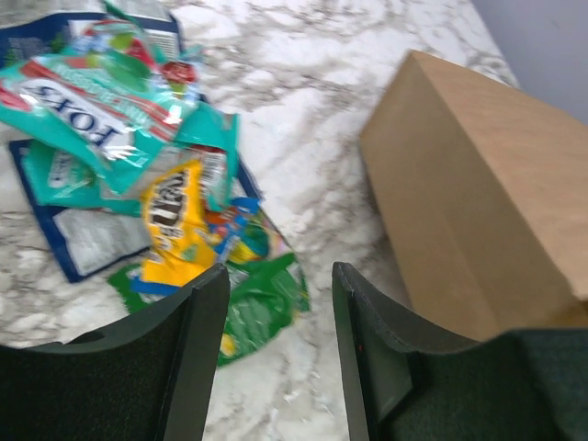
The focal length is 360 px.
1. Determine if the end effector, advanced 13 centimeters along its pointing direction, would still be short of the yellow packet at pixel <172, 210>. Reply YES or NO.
NO
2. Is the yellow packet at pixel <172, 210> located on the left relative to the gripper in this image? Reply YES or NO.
YES
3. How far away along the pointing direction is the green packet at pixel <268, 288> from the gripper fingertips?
7.9 centimeters
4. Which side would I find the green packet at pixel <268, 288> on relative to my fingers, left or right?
left
